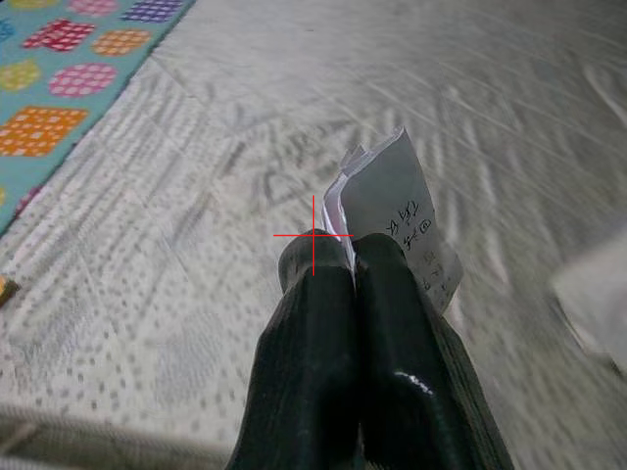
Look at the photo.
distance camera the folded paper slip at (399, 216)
11.5 centimetres
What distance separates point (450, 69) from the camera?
80.1 centimetres
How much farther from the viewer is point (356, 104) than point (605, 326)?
32.5 centimetres
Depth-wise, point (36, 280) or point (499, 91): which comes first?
point (36, 280)
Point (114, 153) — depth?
65.0 centimetres
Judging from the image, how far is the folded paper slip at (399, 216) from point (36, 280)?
53.1 centimetres
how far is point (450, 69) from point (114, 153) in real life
65.4 centimetres
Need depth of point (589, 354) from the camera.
42.0 centimetres
